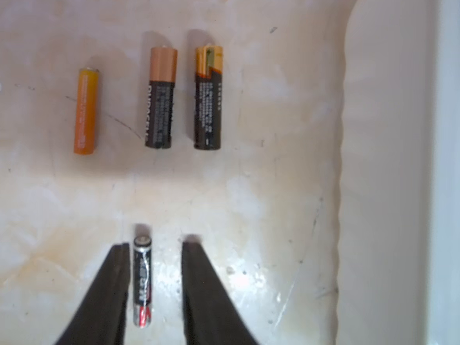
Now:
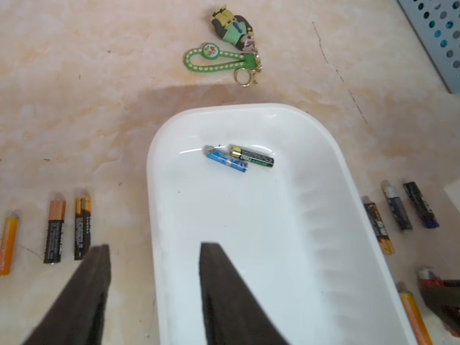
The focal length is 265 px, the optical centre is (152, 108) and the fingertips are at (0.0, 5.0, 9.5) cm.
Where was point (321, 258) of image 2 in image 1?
out of view
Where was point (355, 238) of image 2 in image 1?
out of view
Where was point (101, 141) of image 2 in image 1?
out of view
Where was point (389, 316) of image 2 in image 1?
out of view
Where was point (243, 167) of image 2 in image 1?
out of view
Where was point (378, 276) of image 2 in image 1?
out of view
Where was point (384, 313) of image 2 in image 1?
out of view
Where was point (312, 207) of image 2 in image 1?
out of view
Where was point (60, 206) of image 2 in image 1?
[169, 59]
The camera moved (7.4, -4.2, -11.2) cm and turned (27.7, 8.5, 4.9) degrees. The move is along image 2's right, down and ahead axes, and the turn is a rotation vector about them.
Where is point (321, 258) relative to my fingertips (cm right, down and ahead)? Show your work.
In image 1: out of view, so can't triangulate
Estimated depth ≈ 23.9 cm
Right of the camera ≈ 15.3 cm
Down from the camera ≈ 12.7 cm
Offset = (right, down, depth) − fingertips = (15.3, 12.7, 23.9) − (0.0, 5.0, 9.5) = (15.3, 7.7, 14.4) cm
Between the fingers? no
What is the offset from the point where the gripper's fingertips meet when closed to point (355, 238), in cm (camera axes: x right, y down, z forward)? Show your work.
In image 1: out of view, so can't triangulate
Estimated depth ≈ 20.8 cm
Right of the camera ≈ 16.0 cm
Down from the camera ≈ 9.6 cm
Offset = (right, down, depth) − fingertips = (16.0, 9.6, 20.8) − (0.0, 5.0, 9.5) = (16.0, 4.6, 11.3) cm
Between the fingers? no
